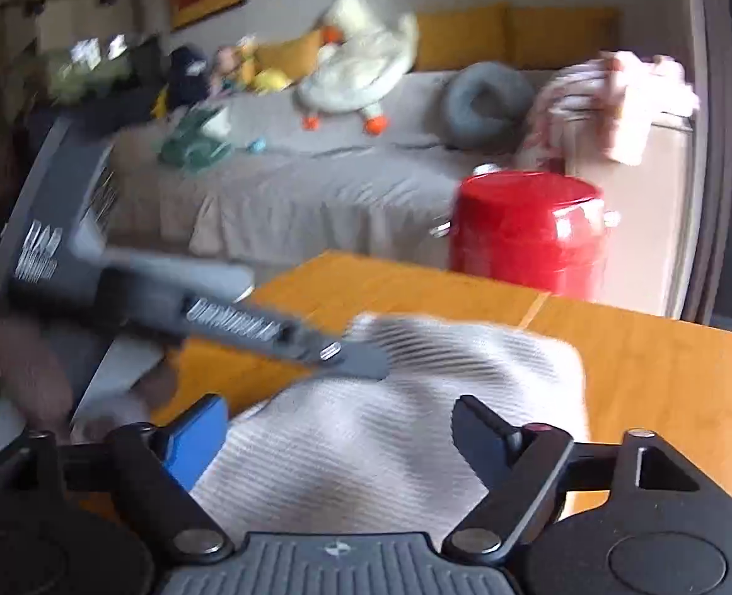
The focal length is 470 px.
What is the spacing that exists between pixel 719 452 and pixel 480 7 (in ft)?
5.63

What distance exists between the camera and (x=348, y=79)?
1.61 meters

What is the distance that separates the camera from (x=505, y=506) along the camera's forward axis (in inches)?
2.58

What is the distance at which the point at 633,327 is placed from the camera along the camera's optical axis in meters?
0.35

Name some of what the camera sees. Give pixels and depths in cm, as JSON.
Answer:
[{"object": "grey-covered sofa", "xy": [282, 193], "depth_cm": 127.9}, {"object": "grey neck pillow", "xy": [487, 101], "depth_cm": 135.8}, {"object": "plush duck", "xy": [357, 60], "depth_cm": 163.3}]

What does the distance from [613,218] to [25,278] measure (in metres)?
0.79

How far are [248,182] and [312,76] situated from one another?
625mm

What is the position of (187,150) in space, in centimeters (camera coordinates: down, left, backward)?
(-58.6, 70.4, -171.3)

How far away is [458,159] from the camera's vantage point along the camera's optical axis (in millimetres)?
1312

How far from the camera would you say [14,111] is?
2008mm

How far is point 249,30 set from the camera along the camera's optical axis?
2.06 metres

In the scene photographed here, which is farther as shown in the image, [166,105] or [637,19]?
[166,105]

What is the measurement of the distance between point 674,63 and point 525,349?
35.02 inches

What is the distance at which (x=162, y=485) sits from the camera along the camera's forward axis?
0.07 metres

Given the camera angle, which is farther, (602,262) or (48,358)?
(602,262)

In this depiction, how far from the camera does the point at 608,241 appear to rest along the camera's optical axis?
0.64m

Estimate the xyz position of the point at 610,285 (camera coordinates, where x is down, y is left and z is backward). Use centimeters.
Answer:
(-2.2, -48.4, -84.1)

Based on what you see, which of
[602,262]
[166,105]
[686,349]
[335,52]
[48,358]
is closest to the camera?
[48,358]
